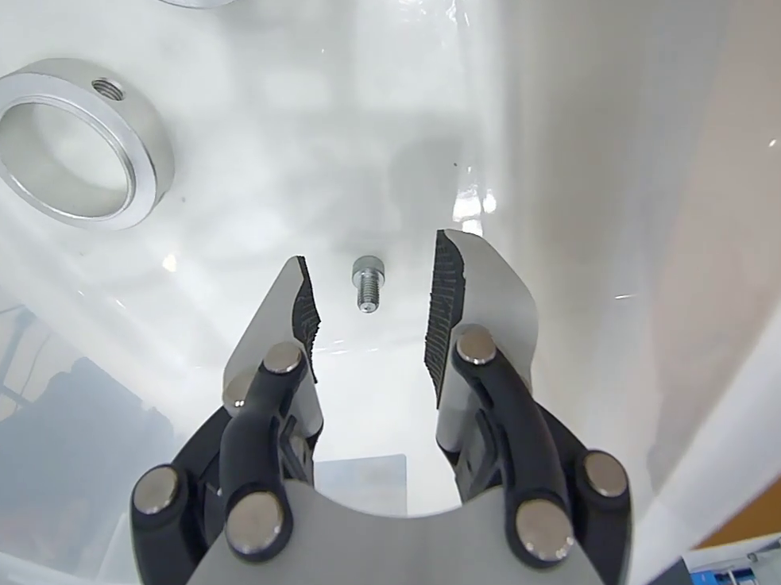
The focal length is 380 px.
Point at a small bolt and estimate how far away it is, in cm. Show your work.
Pixel: (367, 286)
Opposite edges: (367, 255), (367, 313)
Apparent size = 313 - 255 = 58 px
True size ≈ 2.2 cm
Distance = focal length * true size / apparent size = 380 * 2.2 / 58 = 14.4 cm
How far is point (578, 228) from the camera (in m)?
0.139
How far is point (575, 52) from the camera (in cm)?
10.0
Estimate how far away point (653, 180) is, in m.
0.126
